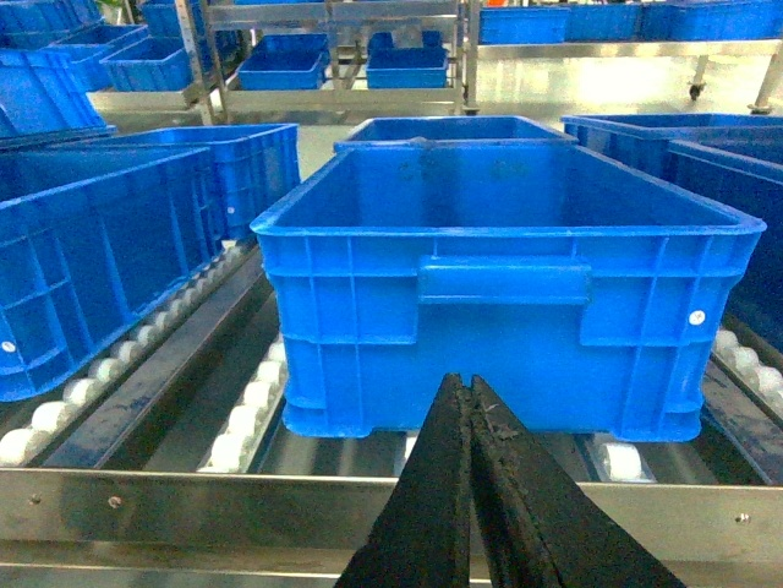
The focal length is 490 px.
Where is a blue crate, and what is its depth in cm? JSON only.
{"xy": [420, 263], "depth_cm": 30.1}
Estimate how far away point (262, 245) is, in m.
0.314
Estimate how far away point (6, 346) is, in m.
0.405
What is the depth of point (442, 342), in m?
0.333
